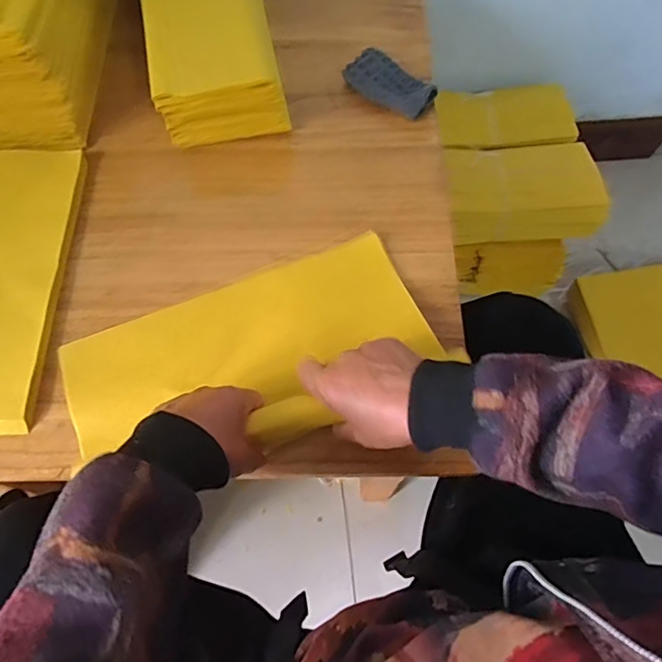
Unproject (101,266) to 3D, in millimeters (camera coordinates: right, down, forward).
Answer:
(-227, -64, 512)

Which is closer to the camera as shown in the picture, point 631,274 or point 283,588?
point 283,588

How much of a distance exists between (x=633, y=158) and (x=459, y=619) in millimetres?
1174

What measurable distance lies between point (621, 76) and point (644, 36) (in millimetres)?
86

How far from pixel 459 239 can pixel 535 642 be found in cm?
68.0

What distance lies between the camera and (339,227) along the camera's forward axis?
52.8cm

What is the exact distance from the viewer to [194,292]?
0.502 m

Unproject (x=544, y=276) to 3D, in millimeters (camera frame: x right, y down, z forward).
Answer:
(360, -92, 873)

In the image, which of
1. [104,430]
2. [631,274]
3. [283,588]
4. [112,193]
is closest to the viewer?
[104,430]

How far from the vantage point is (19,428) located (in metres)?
0.442

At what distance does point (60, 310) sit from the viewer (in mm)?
490

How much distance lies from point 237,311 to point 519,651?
1.133 ft

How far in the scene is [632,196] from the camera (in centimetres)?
126.7

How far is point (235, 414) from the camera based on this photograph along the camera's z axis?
1.254 ft

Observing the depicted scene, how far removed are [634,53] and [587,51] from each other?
0.088 meters

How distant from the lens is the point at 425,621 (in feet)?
1.070

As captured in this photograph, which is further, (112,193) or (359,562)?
(359,562)

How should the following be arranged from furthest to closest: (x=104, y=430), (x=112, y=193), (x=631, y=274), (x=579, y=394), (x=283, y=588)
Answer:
(x=631, y=274) > (x=283, y=588) > (x=112, y=193) > (x=104, y=430) > (x=579, y=394)

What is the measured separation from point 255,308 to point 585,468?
30.9 cm

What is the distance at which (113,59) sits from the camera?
64.2 centimetres

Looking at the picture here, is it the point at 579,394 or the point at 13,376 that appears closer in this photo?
the point at 579,394

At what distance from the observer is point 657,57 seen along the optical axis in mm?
969

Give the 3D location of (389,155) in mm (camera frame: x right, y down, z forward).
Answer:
(63, -190, 560)
